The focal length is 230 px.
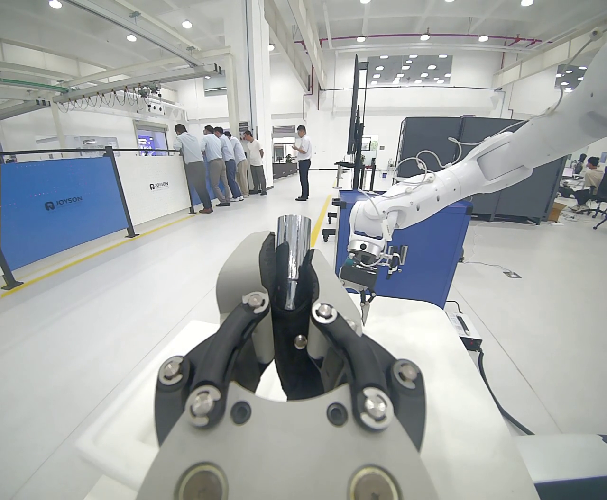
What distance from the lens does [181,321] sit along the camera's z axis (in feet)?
4.980

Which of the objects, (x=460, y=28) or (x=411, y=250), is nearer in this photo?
(x=411, y=250)

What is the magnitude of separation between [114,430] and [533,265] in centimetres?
338.5

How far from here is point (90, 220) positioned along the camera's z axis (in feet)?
8.313

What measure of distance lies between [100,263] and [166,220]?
161.8 centimetres

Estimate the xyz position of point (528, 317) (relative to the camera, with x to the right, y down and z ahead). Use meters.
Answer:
(1.700, 0.451, 1.495)

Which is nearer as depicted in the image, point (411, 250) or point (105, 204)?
point (411, 250)

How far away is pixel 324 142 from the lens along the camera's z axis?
6.912 m

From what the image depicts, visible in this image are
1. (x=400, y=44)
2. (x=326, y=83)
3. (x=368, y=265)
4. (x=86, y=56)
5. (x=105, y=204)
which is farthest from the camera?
(x=326, y=83)

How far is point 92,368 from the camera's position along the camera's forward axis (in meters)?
1.148

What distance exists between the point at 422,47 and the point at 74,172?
25.995 ft

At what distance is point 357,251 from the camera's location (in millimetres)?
514

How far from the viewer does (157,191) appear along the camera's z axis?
3.419 m

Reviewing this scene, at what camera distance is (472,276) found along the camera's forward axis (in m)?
2.065

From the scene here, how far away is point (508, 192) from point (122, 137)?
27.404ft

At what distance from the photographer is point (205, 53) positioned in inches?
186.53

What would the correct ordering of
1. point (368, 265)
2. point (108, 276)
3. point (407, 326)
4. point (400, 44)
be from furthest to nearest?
point (400, 44) > point (108, 276) > point (407, 326) > point (368, 265)

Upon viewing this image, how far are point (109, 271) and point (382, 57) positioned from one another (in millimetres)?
7632

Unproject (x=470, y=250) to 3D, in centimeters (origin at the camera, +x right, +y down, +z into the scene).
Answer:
(217.4, -4.8, 264.3)

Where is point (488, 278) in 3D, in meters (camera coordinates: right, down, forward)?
(1.860, 0.225, 2.036)

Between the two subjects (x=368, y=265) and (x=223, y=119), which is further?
(x=223, y=119)

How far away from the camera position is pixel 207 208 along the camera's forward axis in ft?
14.327

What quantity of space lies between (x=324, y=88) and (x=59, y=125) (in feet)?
22.091
